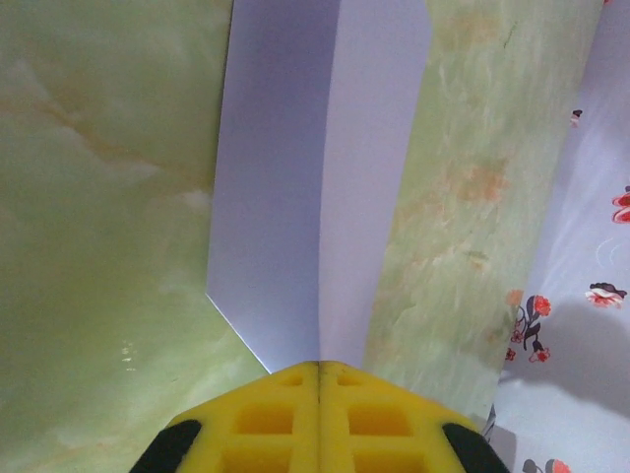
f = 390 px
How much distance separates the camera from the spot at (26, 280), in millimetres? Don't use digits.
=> Seventy-two millimetres
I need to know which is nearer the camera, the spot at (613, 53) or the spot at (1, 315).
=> The spot at (1, 315)
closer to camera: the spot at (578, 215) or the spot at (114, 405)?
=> The spot at (114, 405)
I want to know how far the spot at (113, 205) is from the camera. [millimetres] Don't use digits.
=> Eighty-one millimetres
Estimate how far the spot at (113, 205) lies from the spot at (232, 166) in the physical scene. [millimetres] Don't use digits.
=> Twenty-seven millimetres
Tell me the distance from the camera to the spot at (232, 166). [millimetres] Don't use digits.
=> Eighty-nine millimetres
